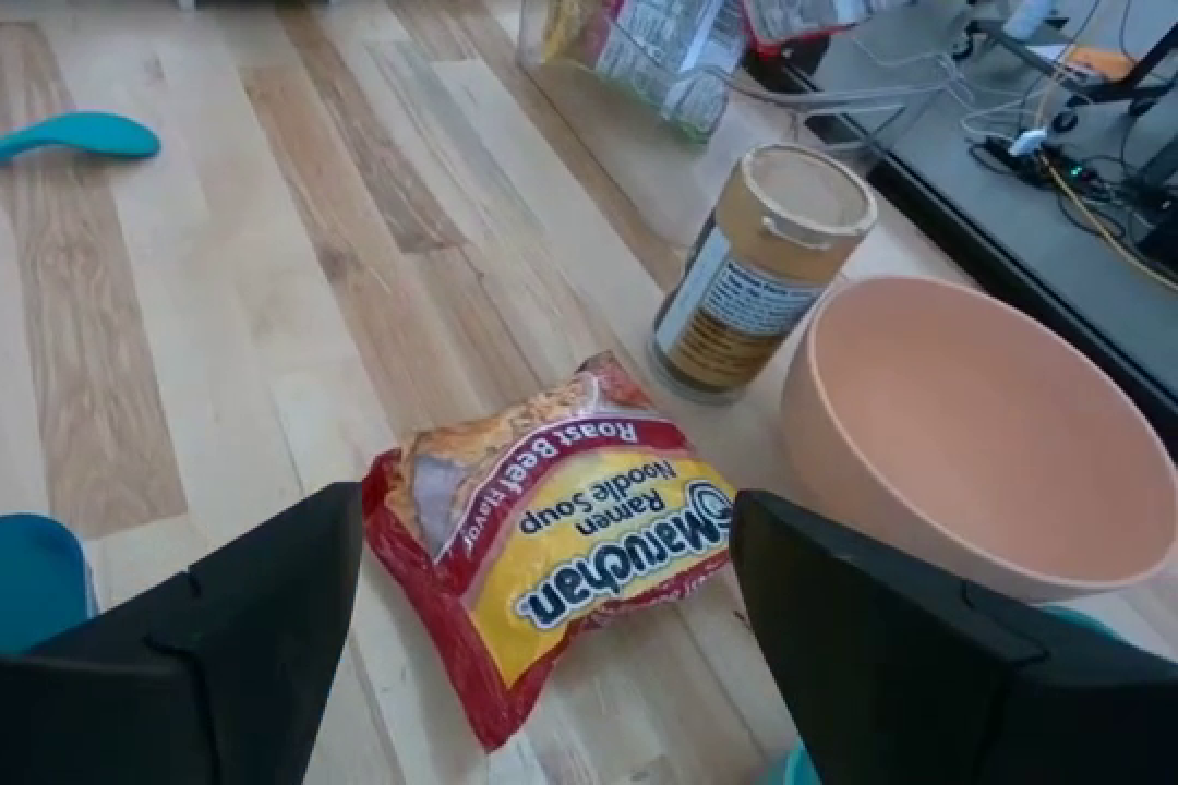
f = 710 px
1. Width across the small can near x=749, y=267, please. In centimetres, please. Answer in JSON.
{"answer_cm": 5.4}
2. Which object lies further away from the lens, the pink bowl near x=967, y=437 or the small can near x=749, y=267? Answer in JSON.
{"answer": "pink bowl"}
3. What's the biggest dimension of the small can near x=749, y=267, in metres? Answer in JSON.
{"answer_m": 0.117}
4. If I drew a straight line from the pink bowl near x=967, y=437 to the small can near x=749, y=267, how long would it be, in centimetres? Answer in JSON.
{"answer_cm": 15.0}
